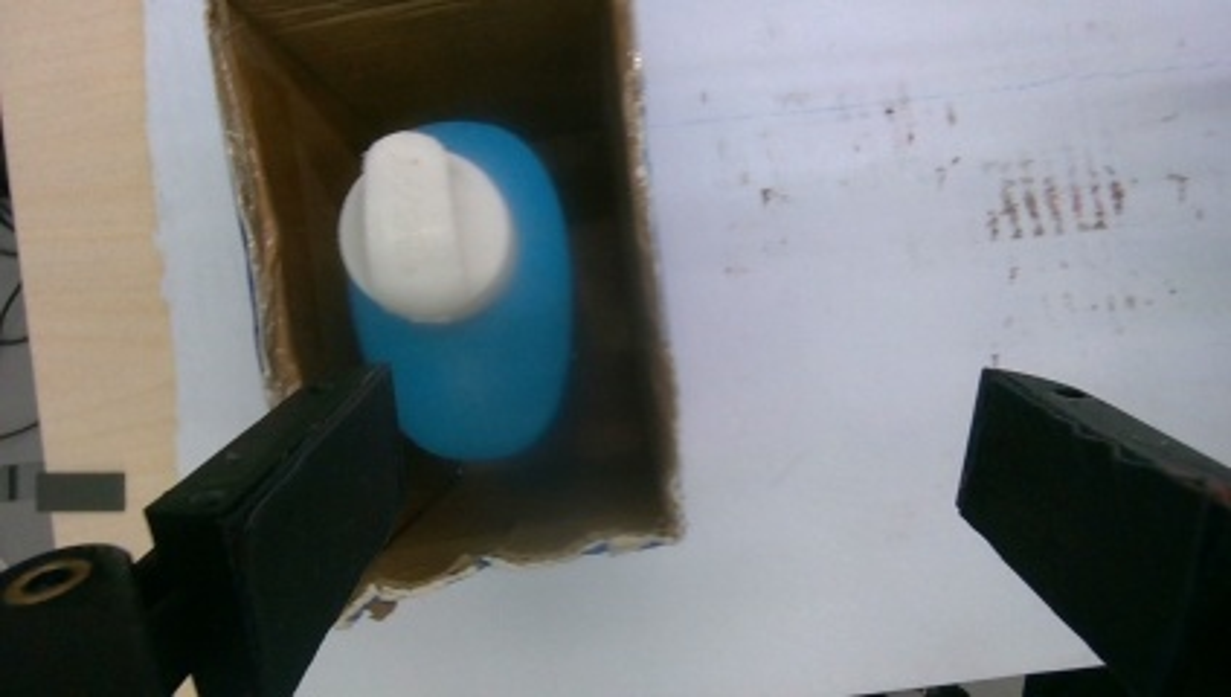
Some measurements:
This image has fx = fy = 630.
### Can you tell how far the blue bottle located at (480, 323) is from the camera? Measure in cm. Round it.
Around 14cm.

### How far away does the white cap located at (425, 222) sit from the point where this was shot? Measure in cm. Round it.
Around 11cm.

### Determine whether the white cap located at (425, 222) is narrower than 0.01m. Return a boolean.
False

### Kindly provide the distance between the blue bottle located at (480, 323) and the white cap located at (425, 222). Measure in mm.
Around 32mm.

